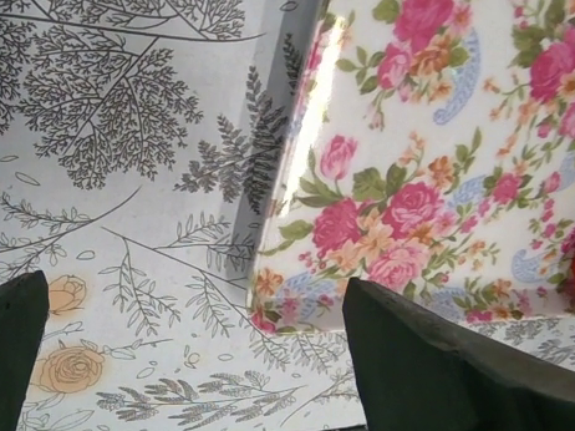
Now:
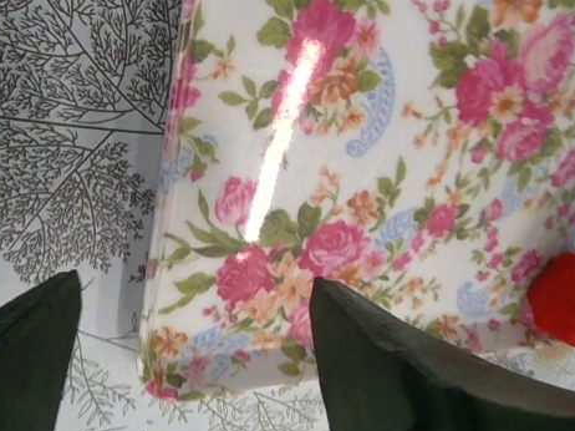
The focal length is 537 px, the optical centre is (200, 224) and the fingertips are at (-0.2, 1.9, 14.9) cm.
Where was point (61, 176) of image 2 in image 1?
[111, 81]
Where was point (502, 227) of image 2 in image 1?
[557, 199]
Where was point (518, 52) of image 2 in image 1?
out of view
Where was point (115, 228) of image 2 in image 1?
[160, 135]
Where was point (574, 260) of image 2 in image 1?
out of view
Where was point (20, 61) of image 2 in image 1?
out of view
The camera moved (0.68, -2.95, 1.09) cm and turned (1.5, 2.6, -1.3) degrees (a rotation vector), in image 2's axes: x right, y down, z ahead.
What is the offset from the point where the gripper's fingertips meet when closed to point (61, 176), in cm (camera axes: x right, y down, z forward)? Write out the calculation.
Same point in image 1: (111, 81)
Lens distortion: small
Without the rotation = (111, 81) rotated by (-1.5, -2.6, 1.3) degrees = (90, 93)
Parallax in y = 93 − 176 = -83 px
Pixels from centre = 93 − 224 = -131 px
Depth = (focal length × move down − pixels from centre × move ahead) ÷ parallax = (537 × (-2.95) − (-131) × 1.09) ÷ (-83) = (-1584.15 − (-142.79)) ÷ (-83) = -1441.36 ÷ (-83) = 17.4 cm
Right of the camera = (x − centre x) × depth ÷ focal length = (61 − 200) × 17.4 ÷ 537 = -4.5 cm
Down from the camera = (y − centre y) × depth ÷ focal length = (176 − 224) × 17.4 ÷ 537 = -1.6 cm
From the fingertips = (right, down, depth) − fingertips = (-4.5, -1.6, 17.4) − (-0.2, 1.9, 14.9) = (-4.3, -3.5, 2.5) cm
Is that point where the fingertips would close? no
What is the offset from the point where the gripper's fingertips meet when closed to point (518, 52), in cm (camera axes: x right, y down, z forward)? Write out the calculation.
Same point in image 1: out of view, so can't triangulate
Depth ≈ 21.2 cm
Right of the camera ≈ 12.7 cm
Down from the camera ≈ -6.9 cm
From the fingertips = (right, down, depth) − fingertips = (12.7, -6.9, 21.2) − (-0.2, 1.9, 14.9) = (12.9, -8.8, 6.3) cm
Is that point where the fingertips would close? no
